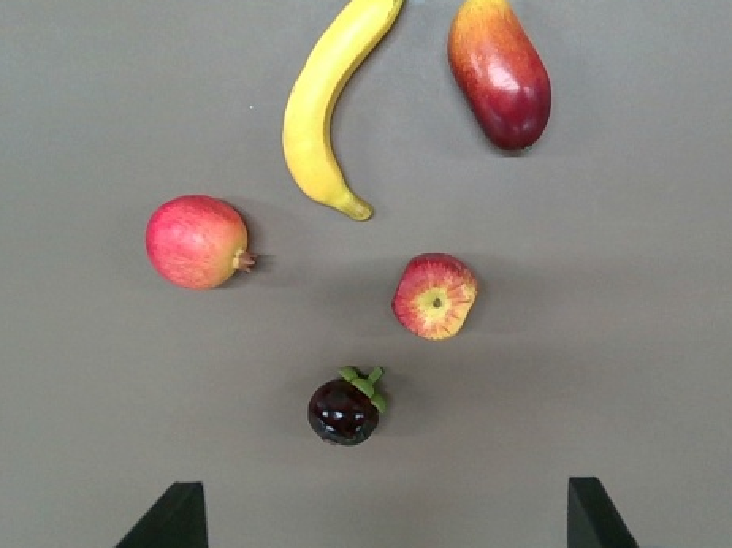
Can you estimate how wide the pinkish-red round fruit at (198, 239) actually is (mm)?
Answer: About 78 mm.
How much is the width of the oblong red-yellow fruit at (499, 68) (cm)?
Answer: About 6.1 cm.
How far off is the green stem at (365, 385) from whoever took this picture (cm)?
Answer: About 53.4 cm.
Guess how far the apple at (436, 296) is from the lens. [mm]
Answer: About 482 mm.
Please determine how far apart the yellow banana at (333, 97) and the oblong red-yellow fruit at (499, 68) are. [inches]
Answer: About 5.3 in.
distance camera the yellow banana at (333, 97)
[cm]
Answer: About 48.8 cm.
